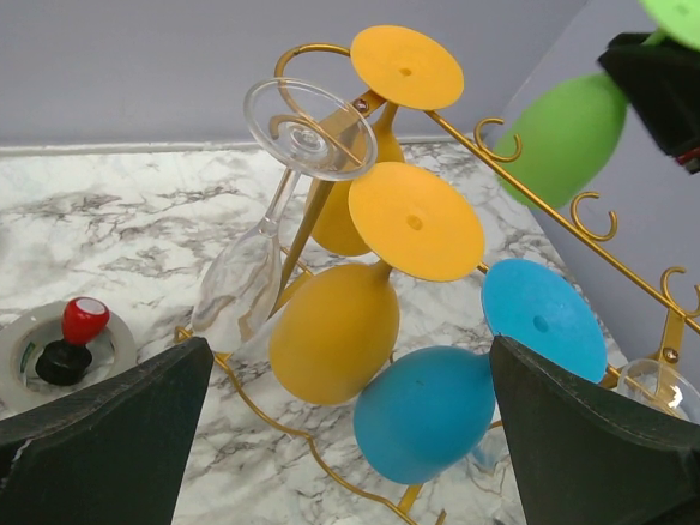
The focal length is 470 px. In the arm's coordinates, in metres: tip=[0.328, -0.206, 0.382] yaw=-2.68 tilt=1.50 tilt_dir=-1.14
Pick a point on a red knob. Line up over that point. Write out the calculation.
Red knob: at (86, 317)
Where the gripper would land: (212, 523)
Error right in the image ~ -0.142 m
Error up in the image ~ 0.140 m
Image right, in the arm's axes = (cos(yaw), sin(yaw)) = (cos(-2.68), sin(-2.68)) = (-0.895, -0.445)
Image up, in the arm's axes = (-sin(yaw), cos(yaw)) = (0.445, -0.895)
Move = error right * image right + error up * image up = -0.142 * (-0.895, -0.445) + 0.140 * (0.445, -0.895) = (0.189, -0.062) m
Goal = tip + move = (0.328, -0.206) + (0.189, -0.062) = (0.517, -0.268) m
Distance to move = sqrt(0.189**2 + (-0.062)**2) = 0.199 m
Already lined up (within 0.02 m)? 0.199 >= 0.02, so no
